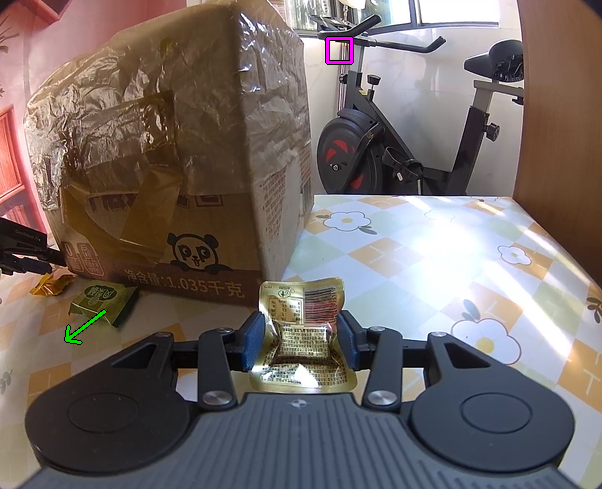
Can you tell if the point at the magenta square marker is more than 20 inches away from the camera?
yes

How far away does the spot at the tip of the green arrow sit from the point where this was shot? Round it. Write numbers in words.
seven inches

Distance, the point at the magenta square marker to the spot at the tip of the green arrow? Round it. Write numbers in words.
sixty-five inches

